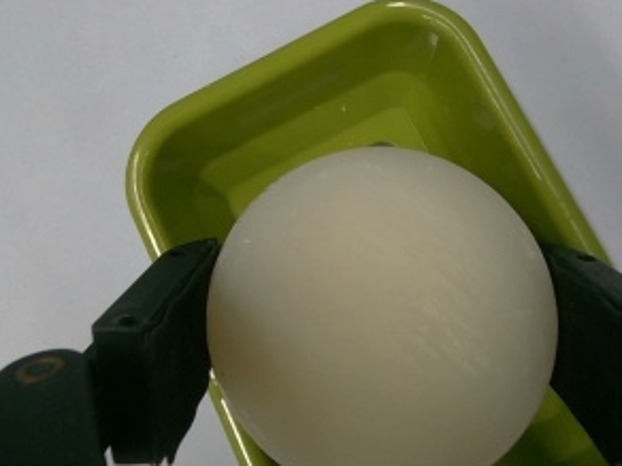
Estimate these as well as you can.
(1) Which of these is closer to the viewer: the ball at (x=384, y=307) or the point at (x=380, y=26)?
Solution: ball at (x=384, y=307)
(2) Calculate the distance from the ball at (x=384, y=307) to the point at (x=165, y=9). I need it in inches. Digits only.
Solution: 5.4
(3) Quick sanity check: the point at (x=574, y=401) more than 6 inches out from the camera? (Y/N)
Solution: N
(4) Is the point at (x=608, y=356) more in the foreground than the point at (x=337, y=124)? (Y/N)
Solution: Y
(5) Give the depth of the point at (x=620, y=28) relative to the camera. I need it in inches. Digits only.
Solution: 5.3
